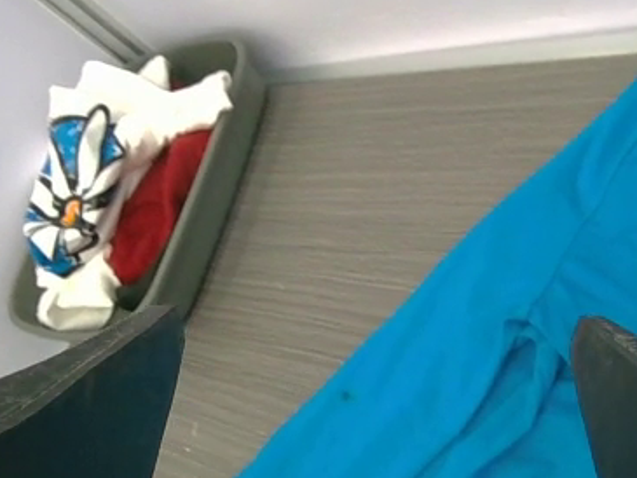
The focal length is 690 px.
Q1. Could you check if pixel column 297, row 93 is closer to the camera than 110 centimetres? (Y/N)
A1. Y

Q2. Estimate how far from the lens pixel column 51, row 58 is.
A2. 81.6 centimetres

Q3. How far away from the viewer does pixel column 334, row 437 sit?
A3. 50.7 centimetres

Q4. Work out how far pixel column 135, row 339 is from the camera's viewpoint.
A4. 12.8 centimetres

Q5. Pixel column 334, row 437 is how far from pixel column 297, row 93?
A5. 37.9 centimetres

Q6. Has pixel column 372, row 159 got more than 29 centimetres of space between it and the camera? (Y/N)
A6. Y

